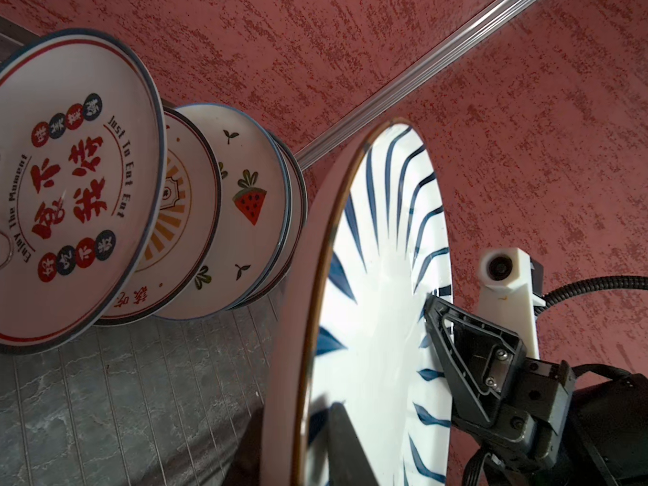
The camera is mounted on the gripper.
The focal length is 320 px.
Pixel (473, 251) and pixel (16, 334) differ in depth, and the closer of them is pixel (16, 334).
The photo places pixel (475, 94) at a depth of 69.1 cm.
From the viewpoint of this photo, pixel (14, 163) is 22.1 cm away.
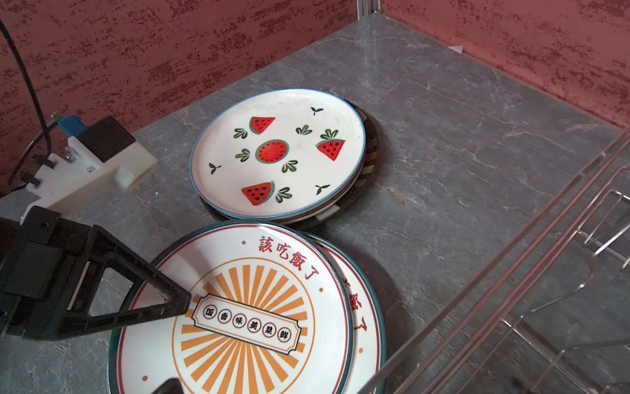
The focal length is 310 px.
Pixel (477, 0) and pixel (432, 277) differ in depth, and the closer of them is pixel (432, 277).
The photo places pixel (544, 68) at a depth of 43.0 cm.
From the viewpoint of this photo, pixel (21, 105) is 48.8 cm away.
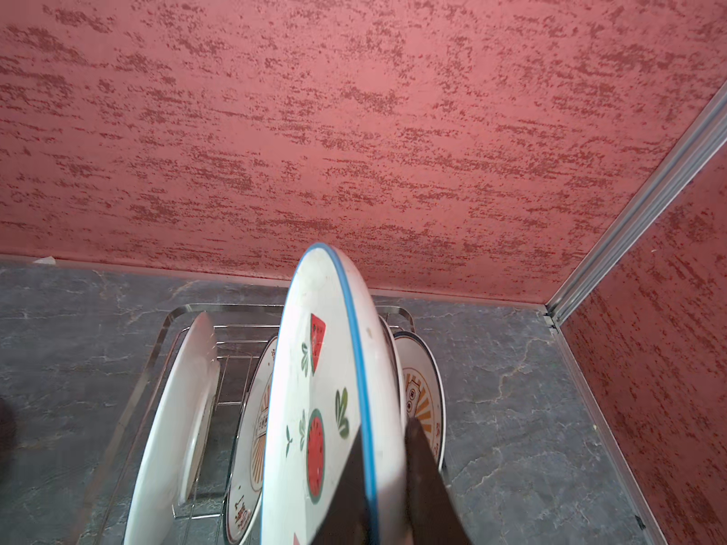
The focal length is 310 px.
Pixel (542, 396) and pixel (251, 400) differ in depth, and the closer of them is pixel (251, 400).
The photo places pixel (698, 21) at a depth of 31.2 cm.
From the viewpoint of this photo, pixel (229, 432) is 41.0 cm away.
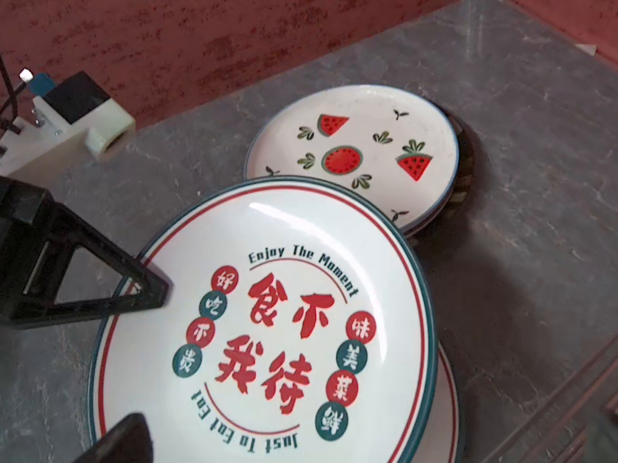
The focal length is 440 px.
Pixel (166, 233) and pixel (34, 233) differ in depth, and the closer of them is pixel (34, 233).
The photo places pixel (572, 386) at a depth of 29.7 cm.
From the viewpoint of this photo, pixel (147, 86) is 62.5 cm away.
